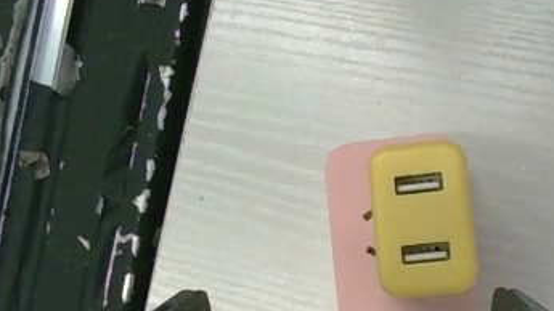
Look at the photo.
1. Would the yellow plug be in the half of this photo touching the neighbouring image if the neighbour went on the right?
yes
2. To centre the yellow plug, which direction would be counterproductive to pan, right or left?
left
